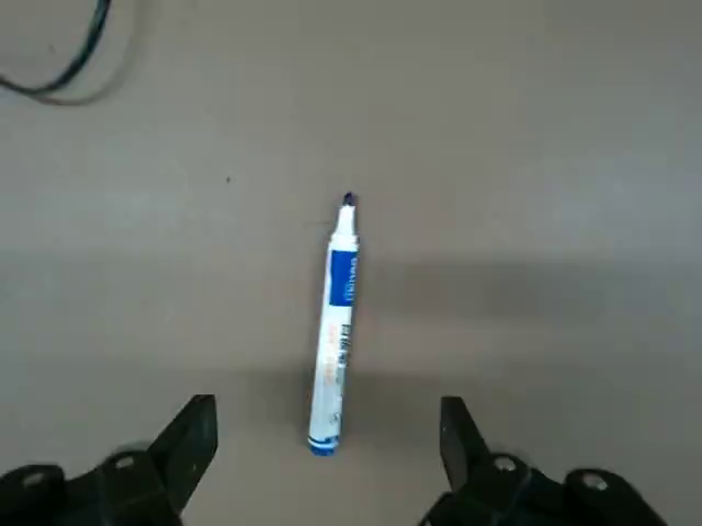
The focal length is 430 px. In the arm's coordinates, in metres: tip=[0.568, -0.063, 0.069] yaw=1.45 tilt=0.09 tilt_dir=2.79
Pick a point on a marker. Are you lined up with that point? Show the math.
Marker: at (335, 330)
Where the gripper would land: (336, 362)
Gap right in the image ≈ -0.001 m
Gap up in the image ≈ 0.016 m
Image right, in the arm's axes = (cos(yaw), sin(yaw)) = (cos(1.45), sin(1.45)) = (0.121, 0.993)
Image up, in the arm's axes = (-sin(yaw), cos(yaw)) = (-0.993, 0.121)
Move = gap right × image right + gap up × image up = -0.001 × (0.121, 0.993) + 0.016 × (-0.993, 0.121) = (-0.016, 0.001) m
Target = tip + move = (0.568, -0.063) + (-0.016, 0.001) = (0.552, -0.062) m
Distance to move = √((-0.016)² + 0.001²) = 0.016 m
Lined up (within 0.02 m)? 0.016 < 0.02, so yes
